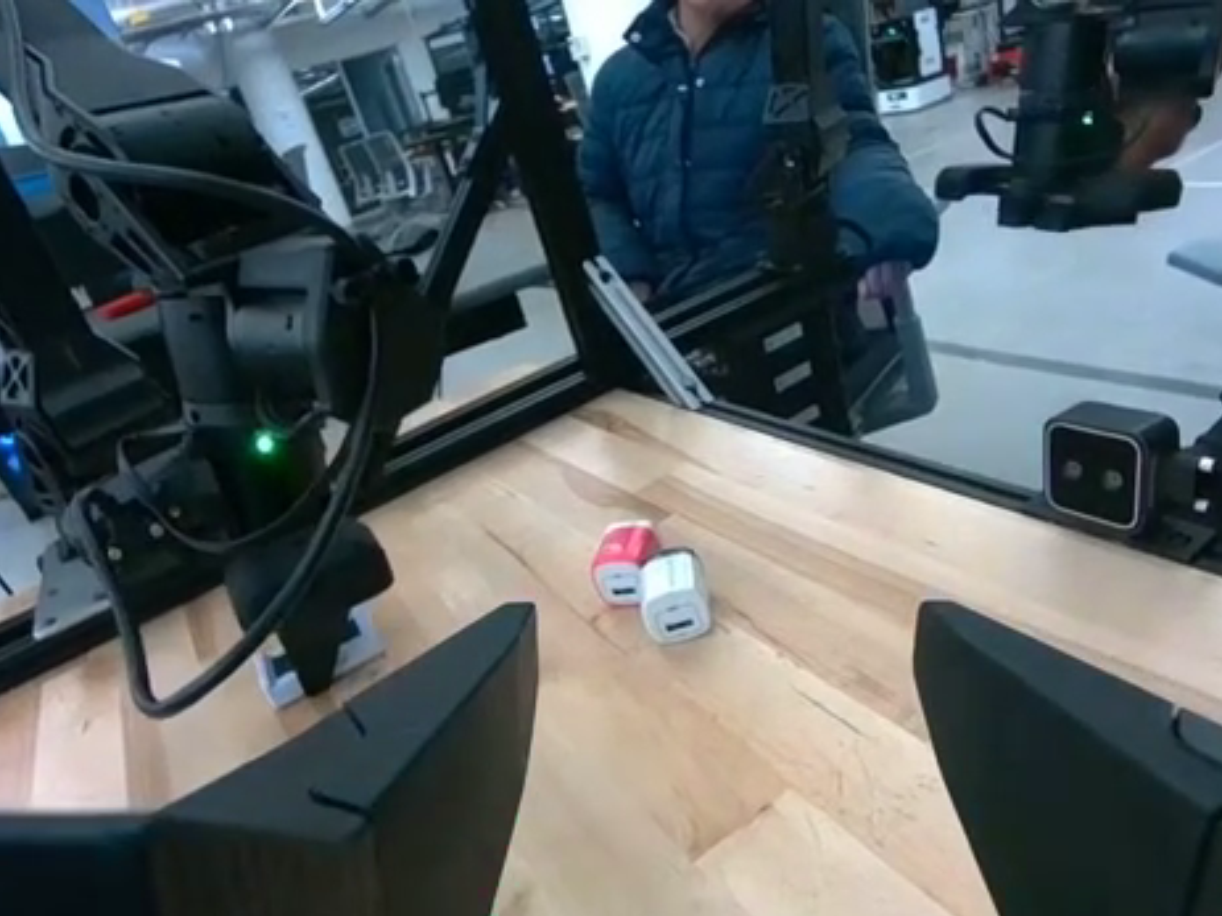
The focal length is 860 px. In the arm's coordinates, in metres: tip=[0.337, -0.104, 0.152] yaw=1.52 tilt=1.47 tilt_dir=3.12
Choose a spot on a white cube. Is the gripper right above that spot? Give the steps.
White cube: pixel (653, 579)
Where the gripper would land: below the picture
Gap right in the picture ~ -0.050 m
Gap up in the picture ~ 0.241 m
Picture right, in the arm's axes = (cos(yaw), sin(yaw)) = (cos(1.52), sin(1.52)) = (0.051, 0.999)
Picture up, in the arm's axes = (-sin(yaw), cos(yaw)) = (-0.999, 0.051)
Move = gap right * picture right + gap up * picture up = -0.050 * (0.051, 0.999) + 0.241 * (-0.999, 0.051) = (-0.243, -0.038) m
Target = tip + move = (0.337, -0.104) + (-0.243, -0.038) = (0.094, -0.142) m
Distance to move = sqrt((-0.243)**2 + (-0.038)**2) = 0.246 m
Lined up (within 0.02 m)? 0.246 >= 0.02, so no
